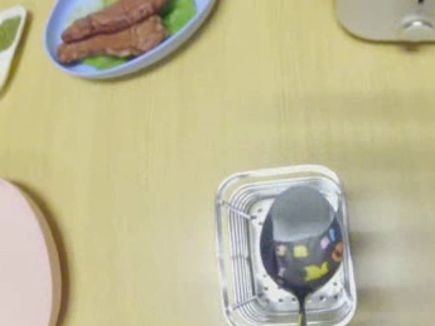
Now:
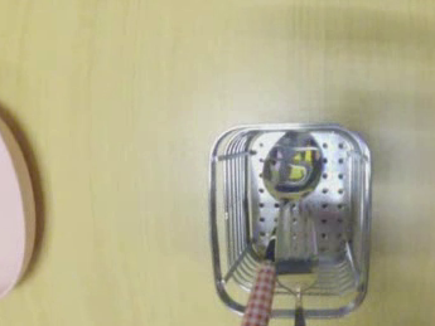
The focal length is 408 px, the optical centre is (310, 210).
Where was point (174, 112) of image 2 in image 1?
[185, 191]
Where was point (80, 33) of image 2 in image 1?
[99, 125]
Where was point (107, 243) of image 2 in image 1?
[128, 311]
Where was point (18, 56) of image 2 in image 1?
[43, 144]
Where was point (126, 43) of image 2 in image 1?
[140, 134]
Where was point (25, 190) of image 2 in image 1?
[54, 268]
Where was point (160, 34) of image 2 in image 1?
[169, 125]
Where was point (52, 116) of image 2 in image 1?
[76, 197]
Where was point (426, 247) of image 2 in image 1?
[420, 290]
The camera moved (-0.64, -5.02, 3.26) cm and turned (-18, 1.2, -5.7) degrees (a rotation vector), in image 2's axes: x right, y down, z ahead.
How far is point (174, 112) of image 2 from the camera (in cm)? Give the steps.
Same point in image 1: (185, 191)
Lens distortion: too large to triangulate
Estimated depth ≈ 28.2 cm
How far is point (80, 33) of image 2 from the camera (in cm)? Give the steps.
Same point in image 1: (99, 125)
Lens distortion: too large to triangulate
Estimated depth ≈ 26.7 cm
